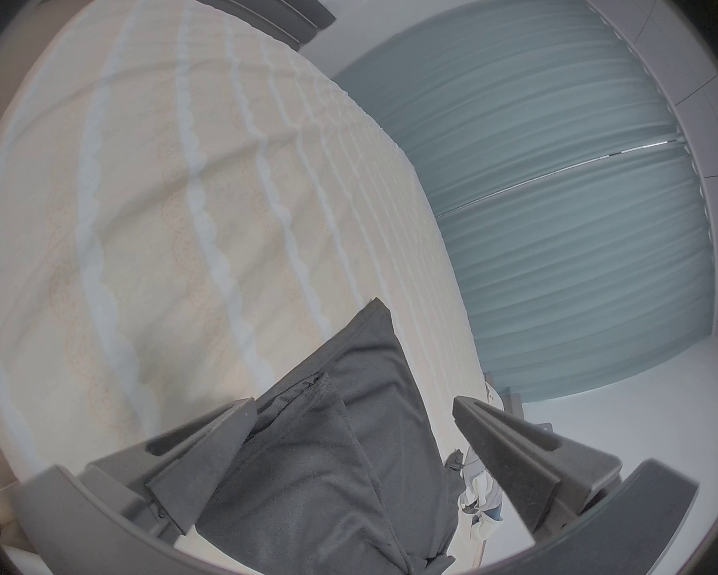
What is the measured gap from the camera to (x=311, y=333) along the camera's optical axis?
189 millimetres

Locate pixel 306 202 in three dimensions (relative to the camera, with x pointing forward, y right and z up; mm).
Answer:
(234, -60, 98)

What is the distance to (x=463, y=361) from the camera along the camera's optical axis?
76.3 centimetres

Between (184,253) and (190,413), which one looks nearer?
(190,413)

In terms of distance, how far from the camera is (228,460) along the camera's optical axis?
0.061 metres

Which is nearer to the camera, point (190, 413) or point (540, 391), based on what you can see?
point (190, 413)

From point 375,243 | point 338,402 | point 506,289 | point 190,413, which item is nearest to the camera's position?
point 190,413

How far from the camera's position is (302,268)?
0.203 meters

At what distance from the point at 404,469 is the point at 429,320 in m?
0.328

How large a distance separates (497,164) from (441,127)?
18.89 inches

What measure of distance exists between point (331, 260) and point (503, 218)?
1.536 m

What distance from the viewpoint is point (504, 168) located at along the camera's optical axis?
1207mm

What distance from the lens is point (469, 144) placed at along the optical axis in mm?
1265

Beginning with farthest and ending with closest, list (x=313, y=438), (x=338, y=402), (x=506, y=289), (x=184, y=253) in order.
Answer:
1. (x=506, y=289)
2. (x=338, y=402)
3. (x=313, y=438)
4. (x=184, y=253)

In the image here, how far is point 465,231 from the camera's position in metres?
1.428

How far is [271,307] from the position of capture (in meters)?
0.162

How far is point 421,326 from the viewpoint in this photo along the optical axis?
1.428 ft

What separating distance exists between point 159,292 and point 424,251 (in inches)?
26.74

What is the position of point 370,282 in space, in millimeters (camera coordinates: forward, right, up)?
(305, 16, 7)

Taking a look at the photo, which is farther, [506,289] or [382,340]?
[506,289]

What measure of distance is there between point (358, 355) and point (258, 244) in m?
0.149

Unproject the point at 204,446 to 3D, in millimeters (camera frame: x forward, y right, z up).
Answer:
(50, -50, -52)

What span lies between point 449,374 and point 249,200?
596mm
